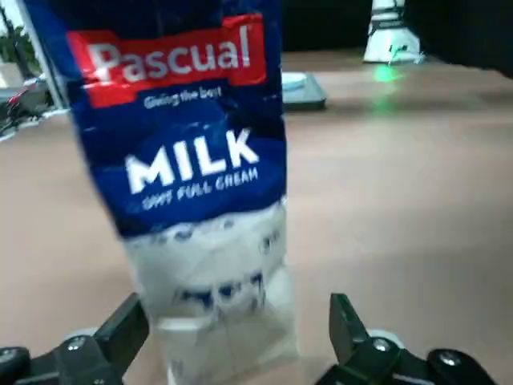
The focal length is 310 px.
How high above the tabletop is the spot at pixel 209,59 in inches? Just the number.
6.4

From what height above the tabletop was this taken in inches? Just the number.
6.8

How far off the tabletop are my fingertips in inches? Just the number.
2.1

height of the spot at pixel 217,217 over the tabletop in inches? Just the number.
4.2

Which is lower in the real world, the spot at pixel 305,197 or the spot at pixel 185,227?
spot at pixel 305,197

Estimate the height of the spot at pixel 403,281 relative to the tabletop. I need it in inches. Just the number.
0.0

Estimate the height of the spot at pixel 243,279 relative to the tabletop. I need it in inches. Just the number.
2.9

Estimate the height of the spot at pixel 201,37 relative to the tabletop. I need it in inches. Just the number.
6.7

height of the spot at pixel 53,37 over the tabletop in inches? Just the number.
6.8

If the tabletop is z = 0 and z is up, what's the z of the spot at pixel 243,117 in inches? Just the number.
5.6

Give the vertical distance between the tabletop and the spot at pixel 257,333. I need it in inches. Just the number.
1.4

